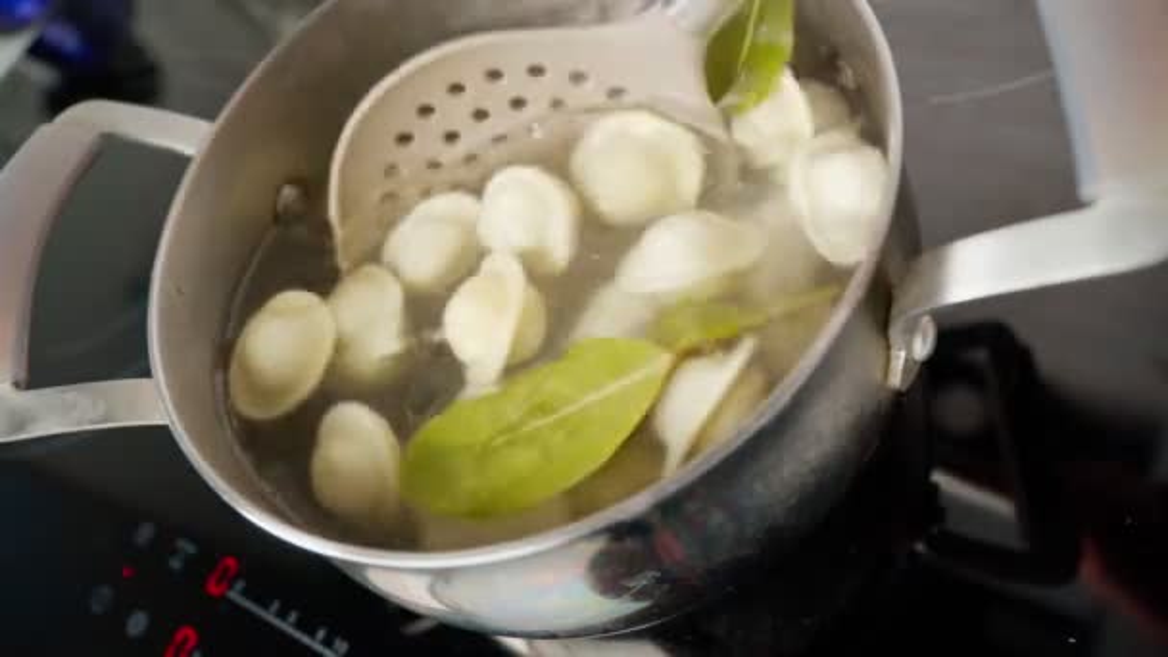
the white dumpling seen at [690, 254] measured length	4.0 centimetres
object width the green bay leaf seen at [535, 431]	2.9 centimetres
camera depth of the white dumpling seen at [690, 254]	48.8 centimetres
